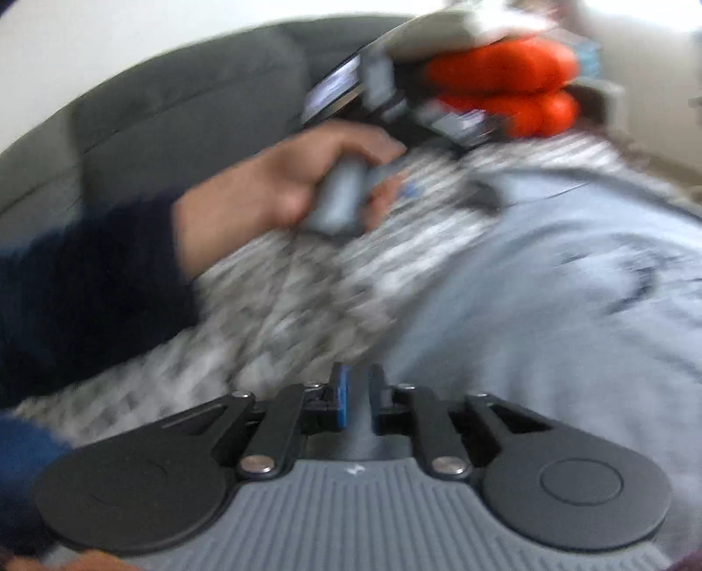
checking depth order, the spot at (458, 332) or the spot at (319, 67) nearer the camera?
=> spot at (458, 332)
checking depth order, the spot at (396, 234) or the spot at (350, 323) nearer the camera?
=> spot at (350, 323)
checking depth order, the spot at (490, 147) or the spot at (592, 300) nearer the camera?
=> spot at (592, 300)
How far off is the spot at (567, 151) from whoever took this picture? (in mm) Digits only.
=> 494
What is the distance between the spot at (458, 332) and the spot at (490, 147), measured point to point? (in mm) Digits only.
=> 488
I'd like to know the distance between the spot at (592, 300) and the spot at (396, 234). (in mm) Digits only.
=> 210
